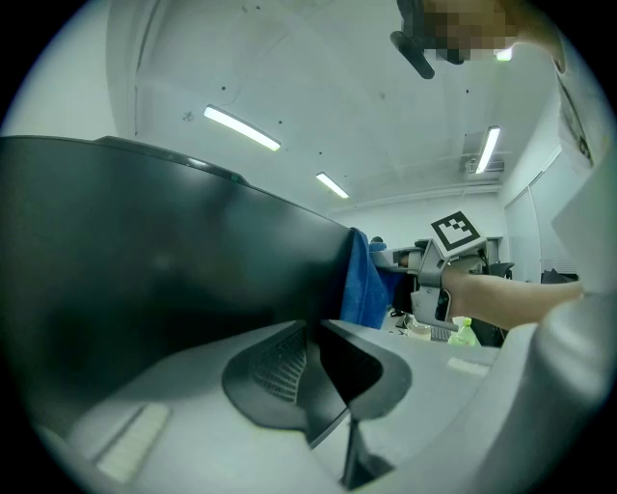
Give me the depth of the point at x=265, y=247. Give it in m. Return JSON. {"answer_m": 0.12}
Of the two, the point at x=320, y=290 and the point at x=301, y=177, which is closest to the camera? Return JSON. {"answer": "point at x=320, y=290"}
depth of the point at x=334, y=143
Give it in m. Return JSON. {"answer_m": 2.42}
What depth would a depth sensor at the camera report for the point at x=237, y=128 in m? Return JSON. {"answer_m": 1.51}
